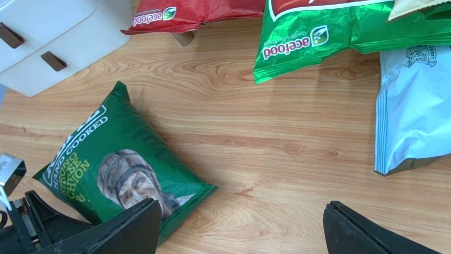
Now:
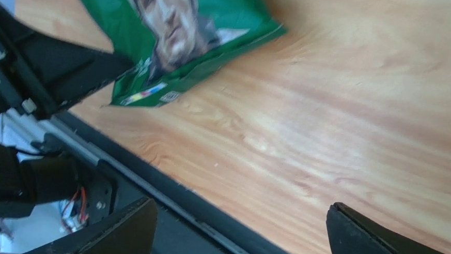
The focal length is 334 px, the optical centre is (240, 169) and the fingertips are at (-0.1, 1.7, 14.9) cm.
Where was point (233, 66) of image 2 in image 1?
[170, 239]
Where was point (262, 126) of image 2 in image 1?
out of view
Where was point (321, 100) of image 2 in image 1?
out of view
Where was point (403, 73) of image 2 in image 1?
[270, 238]
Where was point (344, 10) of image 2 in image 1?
[235, 205]
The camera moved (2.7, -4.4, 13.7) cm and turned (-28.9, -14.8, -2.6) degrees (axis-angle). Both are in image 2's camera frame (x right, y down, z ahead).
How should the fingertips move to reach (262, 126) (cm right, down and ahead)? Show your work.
In image 1: out of view, so can't triangulate
Estimated depth ≈ 27.6 cm
Right of the camera = (x - centre x) * depth / focal length = (262 - 240) * 27.6 / 334 = 1.8 cm
Down from the camera = (y - centre y) * depth / focal length = (126 - 169) * 27.6 / 334 = -3.6 cm
From the fingertips = (right, down, depth) - fingertips = (1.8, -3.6, 27.6) - (-0.1, 1.7, 14.9) = (1.9, -5.3, 12.7) cm
Would closing now pinch that exact spot? no
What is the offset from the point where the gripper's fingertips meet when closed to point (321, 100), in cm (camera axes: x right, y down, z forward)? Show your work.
In image 1: out of view, so can't triangulate
Estimated depth ≈ 24.2 cm
Right of the camera = (x - centre x) * depth / focal length = (321 - 240) * 24.2 / 334 = 5.9 cm
Down from the camera = (y - centre y) * depth / focal length = (100 - 169) * 24.2 / 334 = -5.0 cm
From the fingertips = (right, down, depth) - fingertips = (5.9, -5.0, 24.2) - (-0.1, 1.7, 14.9) = (6.0, -6.7, 9.3) cm
Would closing now pinch that exact spot? no
